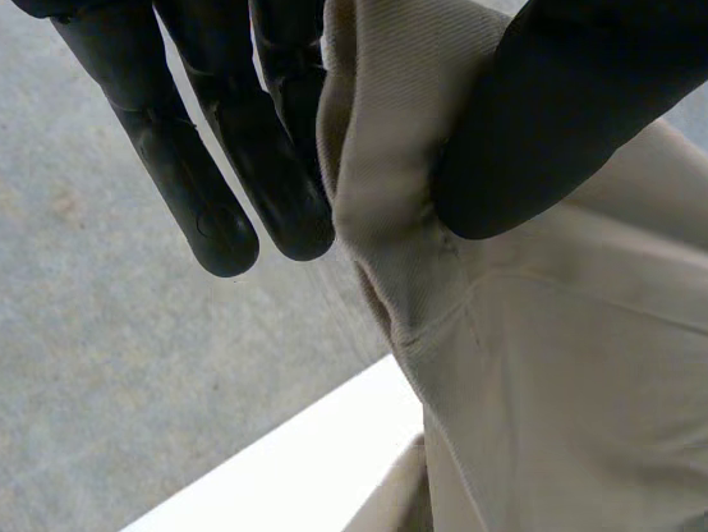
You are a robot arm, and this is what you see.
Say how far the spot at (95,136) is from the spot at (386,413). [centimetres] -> roughly 50.7 cm
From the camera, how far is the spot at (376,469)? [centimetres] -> About 50.7 cm from the camera.
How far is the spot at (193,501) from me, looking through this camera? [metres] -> The camera is 0.644 m from the spot at (193,501).
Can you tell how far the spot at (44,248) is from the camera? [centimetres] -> Maybe 62.8 cm.
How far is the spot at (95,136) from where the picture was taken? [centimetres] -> Roughly 63.9 cm.
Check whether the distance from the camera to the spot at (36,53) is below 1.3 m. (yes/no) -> Yes.
